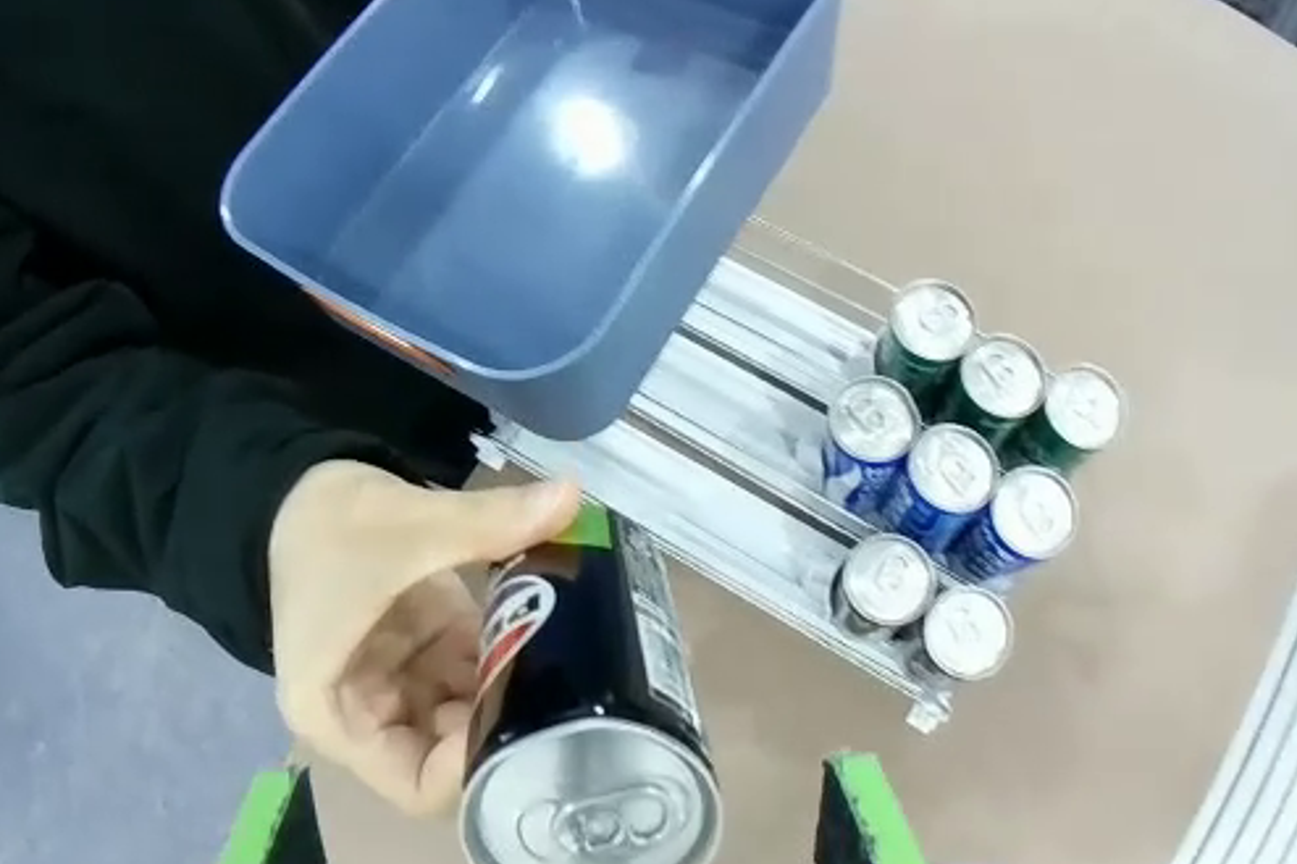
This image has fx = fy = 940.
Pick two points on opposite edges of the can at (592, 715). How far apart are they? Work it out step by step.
Physical size ≈ 4.7 cm
Edge pixels: (471, 745), (690, 691)
Size in pixels = √((690 − 471)² + (745 − 691)²) = 226 px
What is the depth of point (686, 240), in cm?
38.5
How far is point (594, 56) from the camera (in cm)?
49.4
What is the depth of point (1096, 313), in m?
0.65
